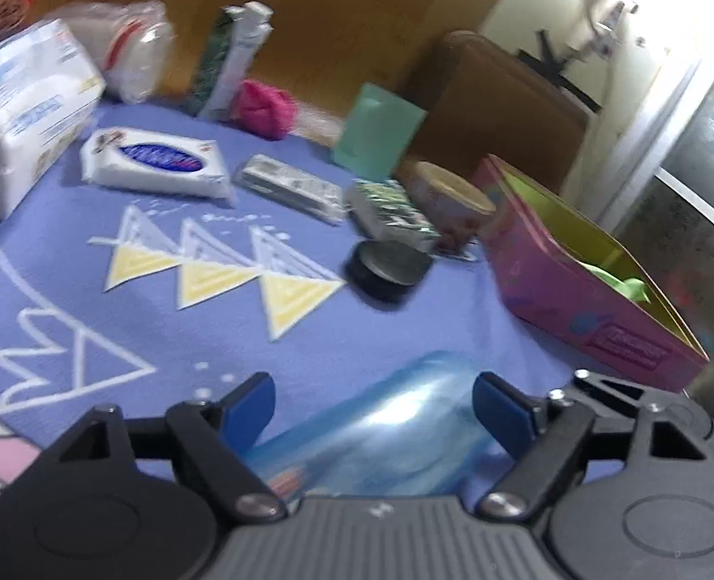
**closest to cam between the point at (507,218) and the pink box at (589,273)?**
the pink box at (589,273)

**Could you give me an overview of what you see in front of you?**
I see a table covered with a blue cloth that has white and yellow triangle patterns, with packets, a crumpled pink item, a black round object and other small things on it. A pinkish-purple open box sits on the right, and a shiny blue object is between my gripper's fingers. Behind the table there is a brown chair-like shape.

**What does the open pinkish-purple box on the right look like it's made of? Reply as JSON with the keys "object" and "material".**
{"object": "open box", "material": "cardboard"}

**Depth to the point at (392,214), please.**
about 0.321 meters

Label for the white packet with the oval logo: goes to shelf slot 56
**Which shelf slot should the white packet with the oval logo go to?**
Slot 56

**So how far away from us is the point at (378,133) in this picture?**
about 0.432 meters

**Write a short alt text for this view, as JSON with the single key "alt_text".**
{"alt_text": "A black robot gripper over a table with a patterned cloth and assorted small household items"}

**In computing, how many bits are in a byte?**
Eight bits

